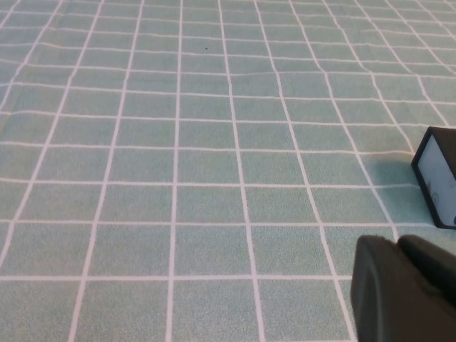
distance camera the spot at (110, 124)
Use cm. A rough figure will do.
about 35 centimeters
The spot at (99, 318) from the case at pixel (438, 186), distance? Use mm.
about 233 millimeters
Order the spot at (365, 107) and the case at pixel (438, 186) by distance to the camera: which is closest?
the case at pixel (438, 186)
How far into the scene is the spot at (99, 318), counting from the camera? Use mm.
about 221 millimeters
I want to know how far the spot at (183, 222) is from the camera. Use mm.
about 275 millimeters
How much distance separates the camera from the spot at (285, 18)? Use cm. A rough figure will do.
about 54 centimeters
